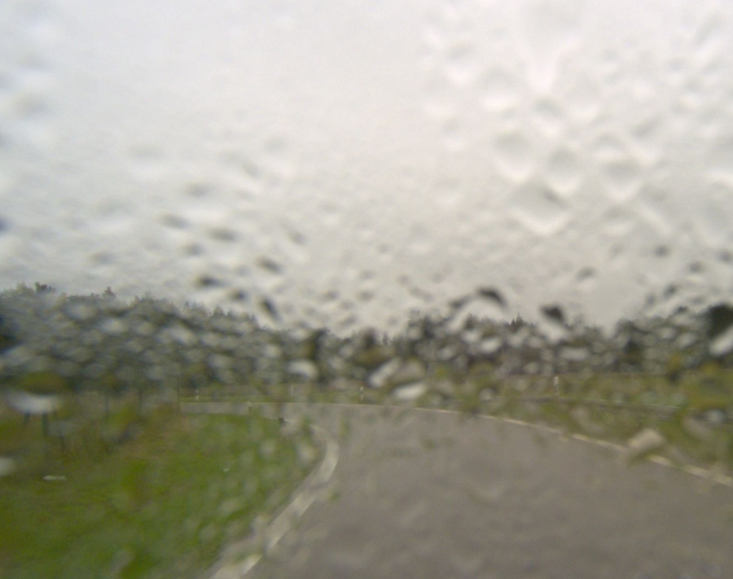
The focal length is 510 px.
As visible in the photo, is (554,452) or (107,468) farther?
(107,468)

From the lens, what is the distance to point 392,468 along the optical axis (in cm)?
935

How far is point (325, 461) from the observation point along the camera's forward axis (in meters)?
11.1

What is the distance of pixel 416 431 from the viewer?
15.0 meters

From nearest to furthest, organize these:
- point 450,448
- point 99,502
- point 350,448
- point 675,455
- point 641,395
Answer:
1. point 675,455
2. point 99,502
3. point 450,448
4. point 350,448
5. point 641,395

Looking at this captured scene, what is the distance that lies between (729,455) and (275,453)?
997 centimetres

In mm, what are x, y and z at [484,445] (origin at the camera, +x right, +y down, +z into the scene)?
(2632, 3451, 10917)

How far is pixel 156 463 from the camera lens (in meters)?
11.3

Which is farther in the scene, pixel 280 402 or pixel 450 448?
pixel 280 402

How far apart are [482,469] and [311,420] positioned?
51.7 ft

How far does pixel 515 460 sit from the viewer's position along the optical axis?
8.70m

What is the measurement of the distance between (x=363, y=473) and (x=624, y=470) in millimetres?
4656

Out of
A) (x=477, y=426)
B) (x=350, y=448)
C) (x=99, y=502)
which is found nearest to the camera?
(x=99, y=502)

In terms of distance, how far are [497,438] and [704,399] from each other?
1032 centimetres

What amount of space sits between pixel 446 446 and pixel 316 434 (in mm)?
6807

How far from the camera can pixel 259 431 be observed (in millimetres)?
20048

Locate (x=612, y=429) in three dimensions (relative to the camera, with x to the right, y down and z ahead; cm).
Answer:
(547, 305, 1031)

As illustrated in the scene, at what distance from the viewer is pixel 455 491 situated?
6936mm

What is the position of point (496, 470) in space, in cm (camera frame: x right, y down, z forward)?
(215, 300, 806)

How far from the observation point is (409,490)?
7.32m

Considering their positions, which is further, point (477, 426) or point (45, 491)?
point (477, 426)

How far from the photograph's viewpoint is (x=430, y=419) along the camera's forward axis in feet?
60.7

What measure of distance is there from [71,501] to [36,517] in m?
0.79
